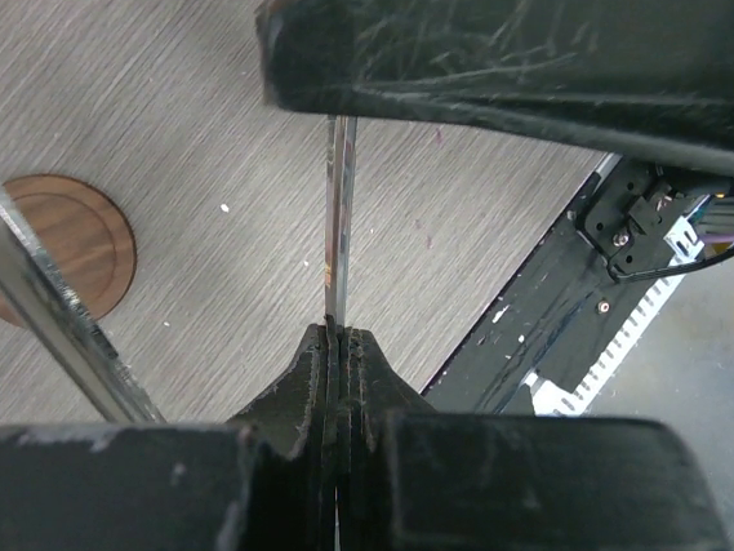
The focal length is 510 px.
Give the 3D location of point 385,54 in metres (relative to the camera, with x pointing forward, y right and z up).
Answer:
(0.063, 0.002, 0.028)

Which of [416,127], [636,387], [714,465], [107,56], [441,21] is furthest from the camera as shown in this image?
[714,465]

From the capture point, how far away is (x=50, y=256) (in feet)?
0.92

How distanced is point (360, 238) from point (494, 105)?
0.892ft

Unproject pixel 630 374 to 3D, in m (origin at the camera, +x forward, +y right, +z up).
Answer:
(0.432, 0.222, -0.084)

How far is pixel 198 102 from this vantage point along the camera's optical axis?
0.970ft

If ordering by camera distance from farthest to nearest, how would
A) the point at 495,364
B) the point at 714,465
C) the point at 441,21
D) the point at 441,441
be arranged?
the point at 714,465 → the point at 495,364 → the point at 441,21 → the point at 441,441

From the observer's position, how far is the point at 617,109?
7.1 cm

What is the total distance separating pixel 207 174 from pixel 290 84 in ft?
0.84

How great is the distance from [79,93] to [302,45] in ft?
0.90

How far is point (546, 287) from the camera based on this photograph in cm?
39.1

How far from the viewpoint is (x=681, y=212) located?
41.7cm

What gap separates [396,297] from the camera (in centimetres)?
35.6

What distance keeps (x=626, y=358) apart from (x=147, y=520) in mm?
462

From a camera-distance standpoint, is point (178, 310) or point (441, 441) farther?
point (178, 310)

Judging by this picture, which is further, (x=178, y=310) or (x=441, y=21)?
(x=178, y=310)

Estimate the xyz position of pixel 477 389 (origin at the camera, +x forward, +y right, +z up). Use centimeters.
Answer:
(38.7, 8.4, -8.6)

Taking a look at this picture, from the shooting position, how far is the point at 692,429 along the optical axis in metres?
0.47

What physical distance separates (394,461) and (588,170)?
1.315ft

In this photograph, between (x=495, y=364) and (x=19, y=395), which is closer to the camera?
(x=19, y=395)

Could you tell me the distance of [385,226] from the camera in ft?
1.13

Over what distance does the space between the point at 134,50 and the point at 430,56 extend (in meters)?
0.28

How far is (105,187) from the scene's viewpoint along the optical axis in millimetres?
288
